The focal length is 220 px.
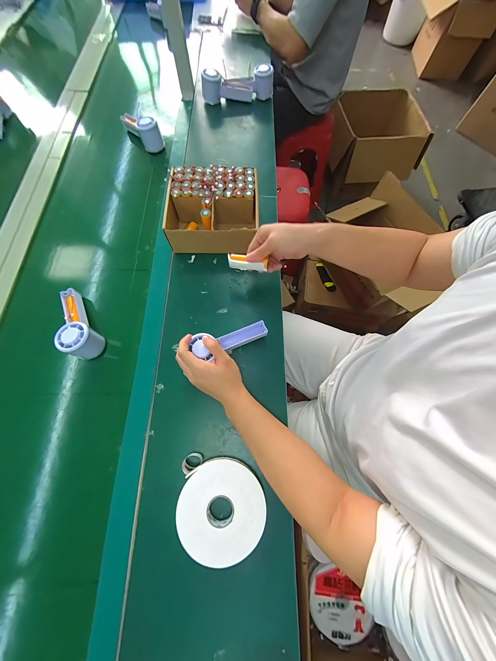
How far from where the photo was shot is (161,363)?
428 millimetres

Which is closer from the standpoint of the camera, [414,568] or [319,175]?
[414,568]

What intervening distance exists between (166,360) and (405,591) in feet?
1.371

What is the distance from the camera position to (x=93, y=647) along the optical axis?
12.29 inches

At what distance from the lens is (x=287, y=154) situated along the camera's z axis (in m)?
1.386

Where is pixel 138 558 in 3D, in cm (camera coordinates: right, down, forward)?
(-17.2, 36.0, 35.0)

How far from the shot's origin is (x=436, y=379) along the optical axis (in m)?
0.243

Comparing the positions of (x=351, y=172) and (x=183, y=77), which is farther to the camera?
(x=351, y=172)

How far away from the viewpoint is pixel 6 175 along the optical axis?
29.26 inches

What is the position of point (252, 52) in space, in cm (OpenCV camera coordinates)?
(1.6, -105.8, 84.3)

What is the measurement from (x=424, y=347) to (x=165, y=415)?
1.342 feet

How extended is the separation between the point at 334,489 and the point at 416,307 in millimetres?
594

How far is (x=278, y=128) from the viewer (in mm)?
1245

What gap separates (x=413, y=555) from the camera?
213 millimetres

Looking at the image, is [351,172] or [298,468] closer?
[298,468]

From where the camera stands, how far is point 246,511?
0.341m

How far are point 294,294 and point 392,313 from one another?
493 millimetres

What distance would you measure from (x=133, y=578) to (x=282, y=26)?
61.90 inches

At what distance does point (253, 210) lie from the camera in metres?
0.502

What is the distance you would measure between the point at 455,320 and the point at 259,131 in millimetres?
771

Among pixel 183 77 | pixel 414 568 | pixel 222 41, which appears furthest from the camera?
pixel 222 41

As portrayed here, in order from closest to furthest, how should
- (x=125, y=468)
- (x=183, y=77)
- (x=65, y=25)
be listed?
(x=125, y=468)
(x=183, y=77)
(x=65, y=25)

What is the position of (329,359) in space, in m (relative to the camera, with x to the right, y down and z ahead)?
(0.208, 0.076, 0.569)
